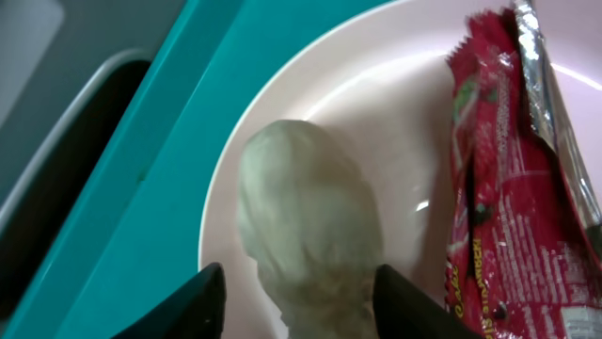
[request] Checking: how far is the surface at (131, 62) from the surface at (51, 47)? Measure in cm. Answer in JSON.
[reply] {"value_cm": 2.9}
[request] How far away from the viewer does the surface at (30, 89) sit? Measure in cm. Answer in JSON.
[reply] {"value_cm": 10.9}
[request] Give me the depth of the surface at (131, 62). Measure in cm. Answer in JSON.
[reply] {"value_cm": 13.2}
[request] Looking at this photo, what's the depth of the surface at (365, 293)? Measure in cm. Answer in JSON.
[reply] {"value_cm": 11.5}
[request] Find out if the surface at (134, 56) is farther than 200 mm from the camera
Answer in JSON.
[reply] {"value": false}
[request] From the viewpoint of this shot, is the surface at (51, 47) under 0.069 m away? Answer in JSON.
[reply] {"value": false}
